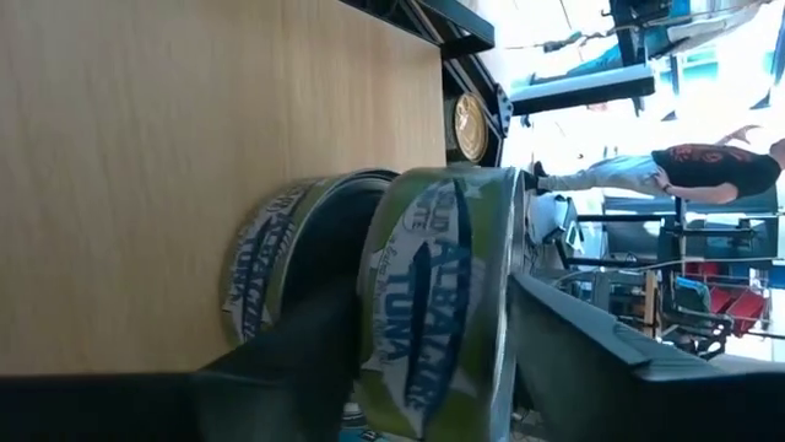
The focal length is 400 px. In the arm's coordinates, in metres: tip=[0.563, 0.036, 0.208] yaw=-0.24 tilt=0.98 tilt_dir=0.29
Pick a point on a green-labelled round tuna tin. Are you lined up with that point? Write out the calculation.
Green-labelled round tuna tin: at (436, 301)
Spot straight below the gripper: (298, 278)
Gap right in the picture ≈ -0.019 m (measured in the arm's xy plane; from this camera angle, the point appears right of the landing spot)
Gap up in the picture ≈ -0.001 m
Picture right, in the arm's axes = (cos(yaw), sin(yaw)) = (cos(-0.24), sin(-0.24)) = (0.971, -0.238)
Picture up, in the arm's axes = (-sin(yaw), cos(yaw)) = (0.238, 0.971)
Move = gap right * picture right + gap up * picture up = -0.019 * (0.971, -0.238) + (-0.001) * (0.238, 0.971) = (-0.019, 0.004) m
New position = tip + move = (0.563, 0.036) + (-0.019, 0.004) = (0.544, 0.040) m
Length of the move = sqrt((-0.019)^2 + 0.004^2) = 0.019 m
Lined up (within 0.02 m)? 0.019 < 0.02, so yes
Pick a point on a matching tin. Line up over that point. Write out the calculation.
Matching tin: at (276, 264)
Spot straight below the gripper: (298, 278)
Gap right in the picture ≈ -0.029 m
Gap up in the picture ≈ 0.006 m
Picture right, in the arm's axes = (cos(yaw), sin(yaw)) = (cos(-0.24), sin(-0.24)) = (0.971, -0.238)
Picture up, in the arm's axes = (-sin(yaw), cos(yaw)) = (0.238, 0.971)
Move = gap right * picture right + gap up * picture up = -0.029 * (0.971, -0.238) + 0.006 * (0.238, 0.971) = (-0.027, 0.013) m
New position = tip + move = (0.563, 0.036) + (-0.027, 0.013) = (0.536, 0.049) m
Length of the move = sqrt((-0.027)^2 + 0.013^2) = 0.030 m
Lined up already (within 0.02 m)? 0.030 >= 0.02, so no
